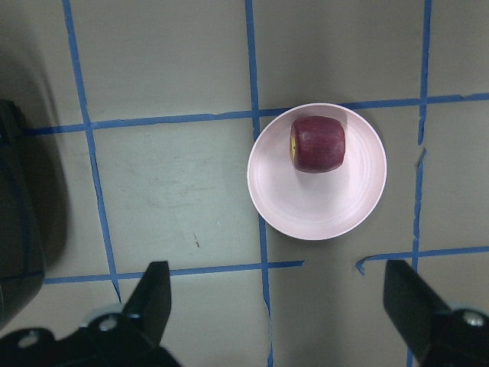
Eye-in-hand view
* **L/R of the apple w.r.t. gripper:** Right
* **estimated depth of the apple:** 44.0 cm
